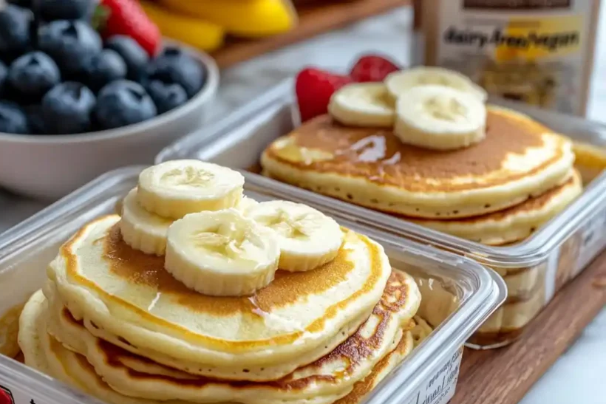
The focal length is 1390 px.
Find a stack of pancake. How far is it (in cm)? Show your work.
Location: (225, 340)
Endpoints: (21, 318), (412, 346)
Size in the image = sqrt((412 - 21)^2 + (346 - 318)^2) = 392 px
True size ≈ 10.3 cm
Depth = focal length * true size / size in the image = 1390 * 10.3 / 392 = 36.5 cm
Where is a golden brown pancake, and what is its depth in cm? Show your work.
Location: (422, 168)
Endpoints: (261, 162), (570, 166)
Size in the image = sqrt((570 - 261)^2 + (166 - 162)^2) = 309 px
True size ≈ 10.1 cm
Depth = focal length * true size / size in the image = 1390 * 10.1 / 309 = 45.4 cm
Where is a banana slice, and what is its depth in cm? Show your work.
Location: (221, 252)
Endpoints: (168, 245), (277, 261)
Size in the image = sqrt((277 - 168)^2 + (261 - 245)^2) = 110 px
True size ≈ 2.9 cm
Depth = focal length * true size / size in the image = 1390 * 2.9 / 110 = 36.6 cm
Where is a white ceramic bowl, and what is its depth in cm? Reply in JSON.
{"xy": [63, 151], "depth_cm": 48.6}
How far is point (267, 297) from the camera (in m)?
0.373
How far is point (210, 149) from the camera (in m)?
0.487
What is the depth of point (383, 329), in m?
0.380
